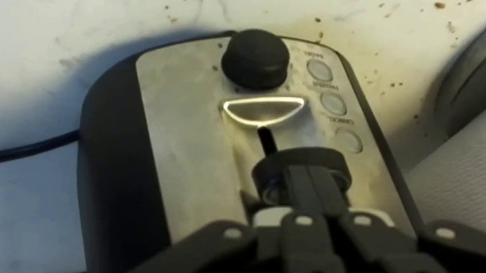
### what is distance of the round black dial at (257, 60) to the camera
approximately 0.21 metres

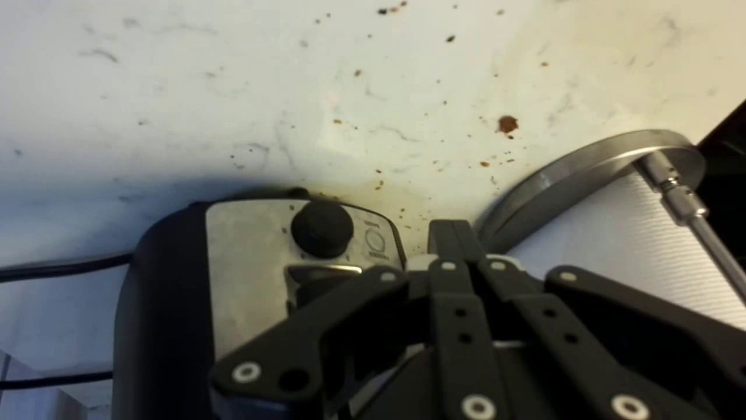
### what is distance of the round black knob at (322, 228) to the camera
approximately 0.20 metres

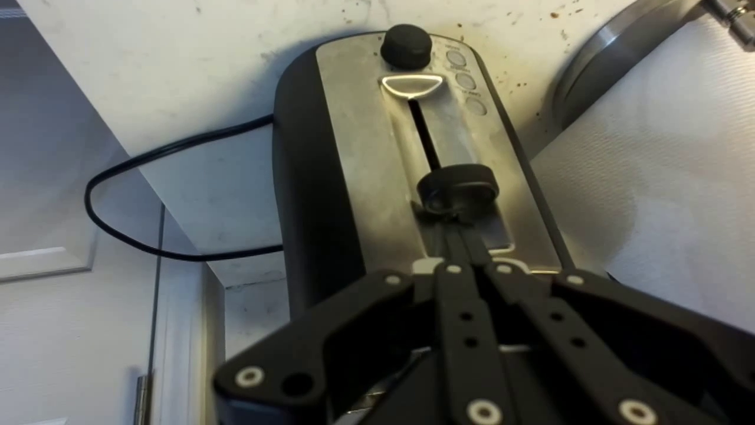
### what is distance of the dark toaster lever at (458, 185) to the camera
approximately 0.18 metres

